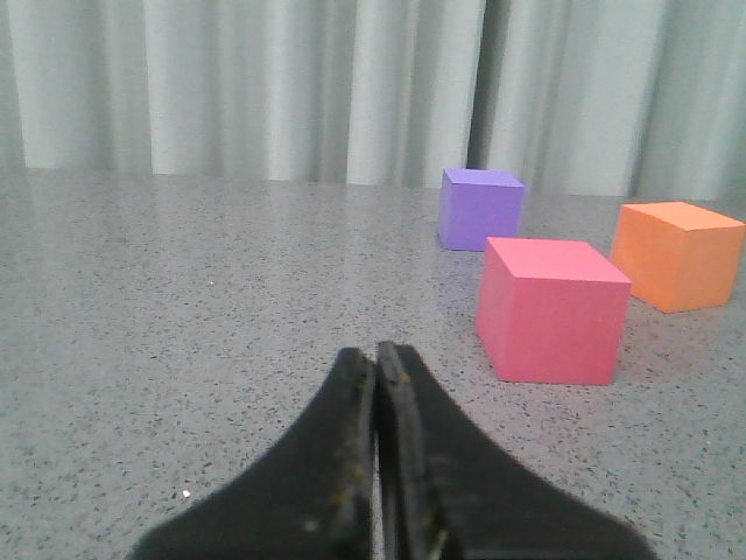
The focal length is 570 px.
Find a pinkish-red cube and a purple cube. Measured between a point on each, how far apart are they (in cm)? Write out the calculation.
Pinkish-red cube: at (553, 296), depth: about 28.8 cm
Purple cube: at (480, 201), depth: about 48.1 cm
Gap in the image plane: about 6.6 cm
Depth gap = 48.1 - 28.8 = 19.3 cm
Total distance = sqrt(gap in the image plane^2 + depth gap^2) = sqrt(6.6^2 + 19.3^2) = 20.4 cm
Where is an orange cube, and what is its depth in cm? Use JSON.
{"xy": [677, 250], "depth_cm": 38.8}
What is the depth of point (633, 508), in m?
0.225
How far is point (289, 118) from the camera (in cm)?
68.3
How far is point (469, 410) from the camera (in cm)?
27.8
